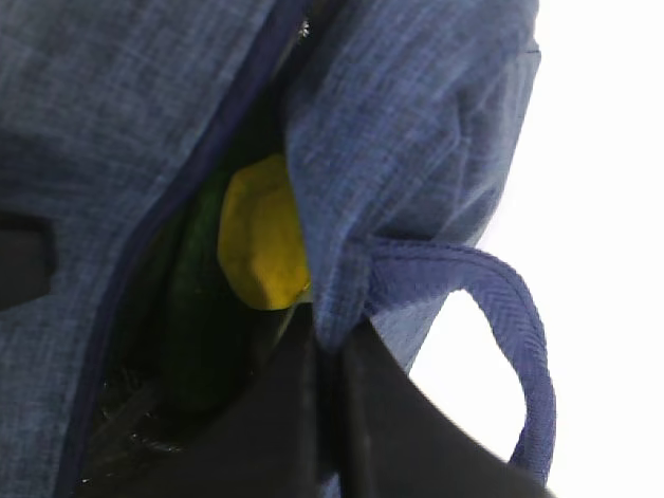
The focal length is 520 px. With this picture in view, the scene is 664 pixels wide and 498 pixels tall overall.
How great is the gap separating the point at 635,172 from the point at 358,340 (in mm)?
267

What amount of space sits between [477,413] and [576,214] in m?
0.139

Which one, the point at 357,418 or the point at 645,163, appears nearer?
the point at 357,418

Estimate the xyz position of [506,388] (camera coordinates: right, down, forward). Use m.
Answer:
(0.109, 0.087, 0.329)

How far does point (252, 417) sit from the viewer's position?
7.6 centimetres

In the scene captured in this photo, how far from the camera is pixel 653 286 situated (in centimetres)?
29.9

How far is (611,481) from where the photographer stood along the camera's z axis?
315 mm

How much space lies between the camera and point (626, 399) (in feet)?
1.012

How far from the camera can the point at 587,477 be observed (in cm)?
31.9

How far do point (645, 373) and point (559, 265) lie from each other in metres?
0.076

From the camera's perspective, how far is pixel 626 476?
1.025 feet

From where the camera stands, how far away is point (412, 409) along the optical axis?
0.256 ft

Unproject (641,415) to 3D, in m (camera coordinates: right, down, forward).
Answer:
(0.179, 0.096, 0.307)

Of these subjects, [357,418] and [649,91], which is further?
[649,91]

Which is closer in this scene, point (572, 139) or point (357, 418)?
point (357, 418)

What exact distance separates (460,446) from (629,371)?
289 millimetres

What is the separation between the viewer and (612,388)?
0.310 metres
